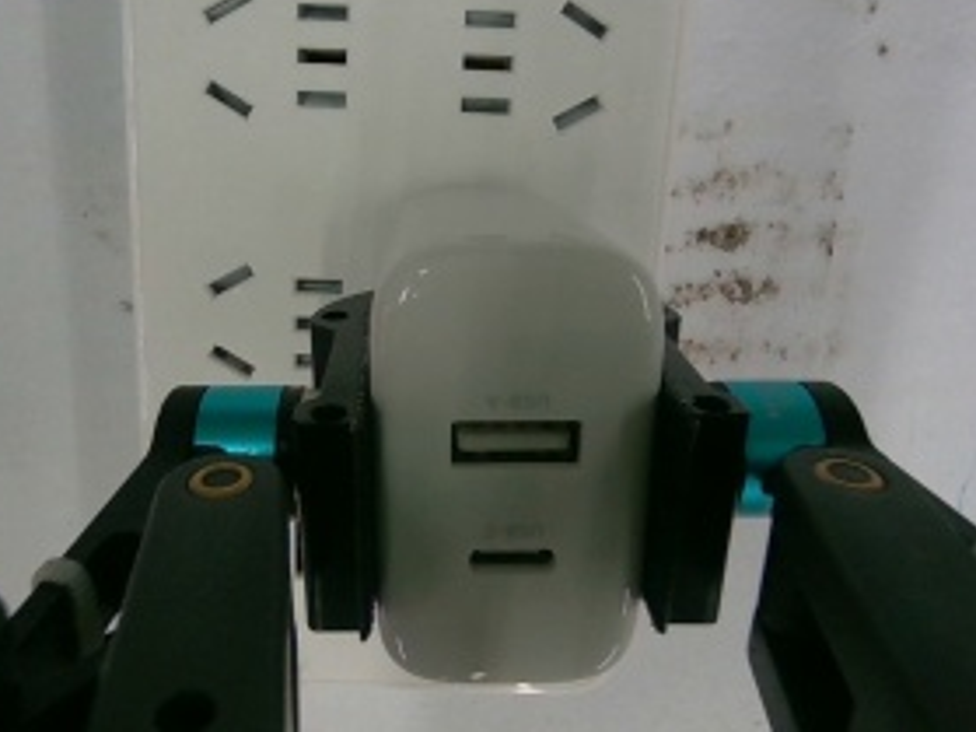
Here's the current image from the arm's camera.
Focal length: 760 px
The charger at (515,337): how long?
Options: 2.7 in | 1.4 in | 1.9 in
2.7 in
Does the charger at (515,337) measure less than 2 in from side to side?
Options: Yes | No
Yes
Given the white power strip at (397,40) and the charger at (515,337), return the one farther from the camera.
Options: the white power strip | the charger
the white power strip
